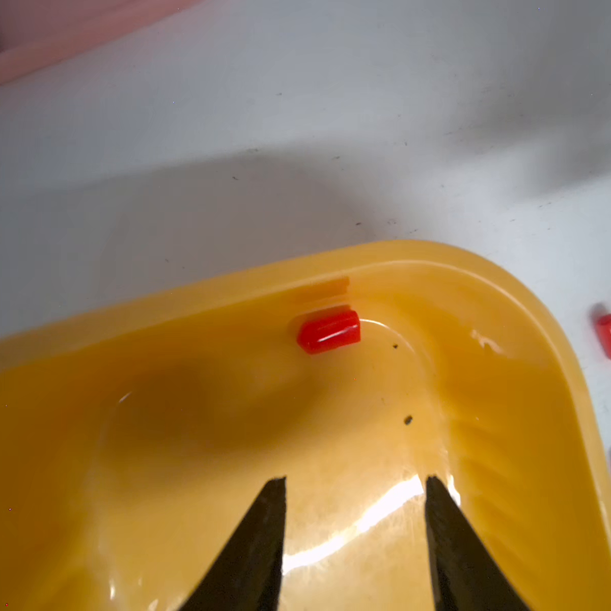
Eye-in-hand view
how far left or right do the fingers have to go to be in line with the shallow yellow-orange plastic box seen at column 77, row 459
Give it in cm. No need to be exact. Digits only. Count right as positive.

-9

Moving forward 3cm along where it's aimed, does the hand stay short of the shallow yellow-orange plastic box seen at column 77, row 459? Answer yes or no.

No

